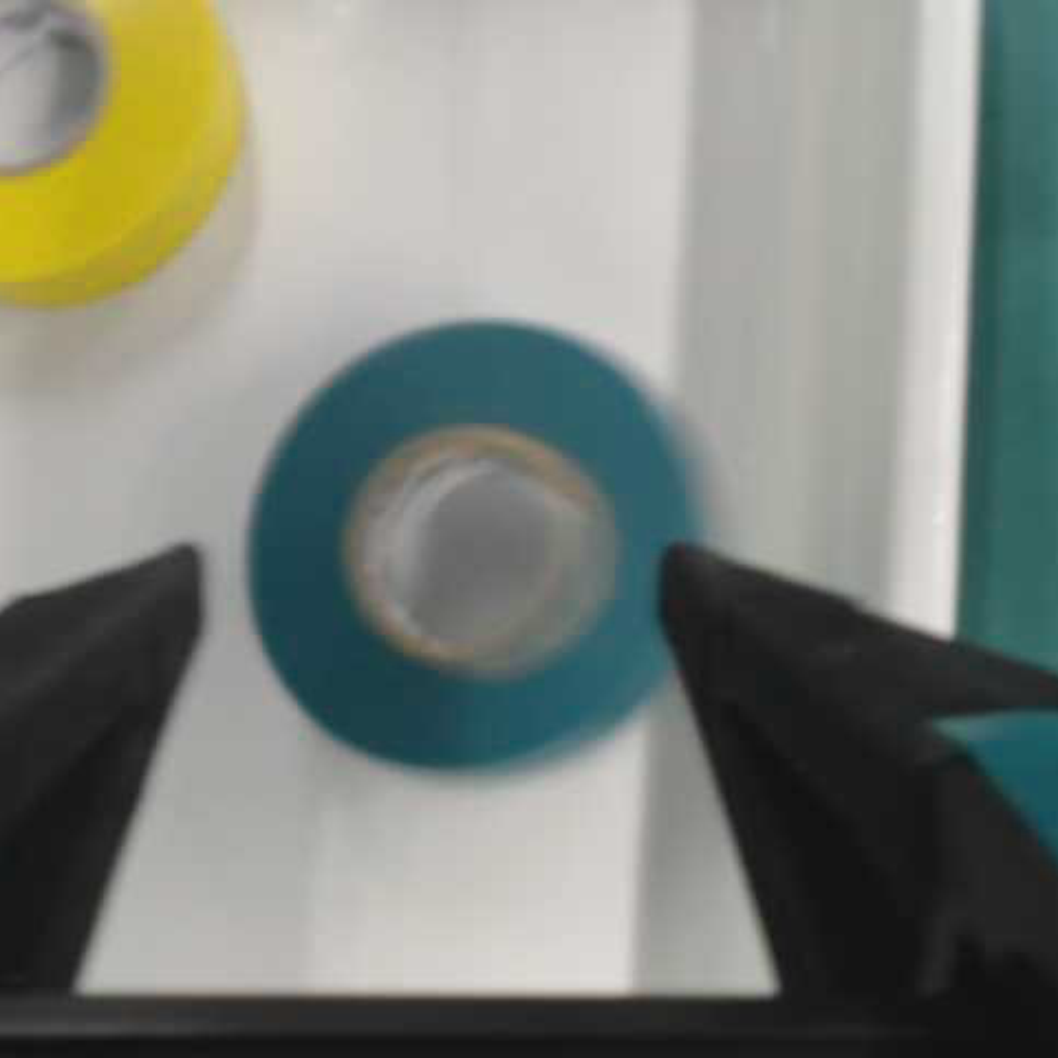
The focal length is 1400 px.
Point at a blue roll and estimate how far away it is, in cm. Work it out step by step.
Pixel: (527, 380)
Edges: (423, 767), (518, 325)
Apparent size = √((518 − 423)² + (767 − 325)²) = 452 px
Actual size ≈ 6.2 cm
Depth = focal length × actual size ÷ apparent size = 1400 × 6.2 ÷ 452 = 19.2 cm
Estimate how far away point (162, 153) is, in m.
0.246
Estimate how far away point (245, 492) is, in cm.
25.2
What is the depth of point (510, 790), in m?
0.238
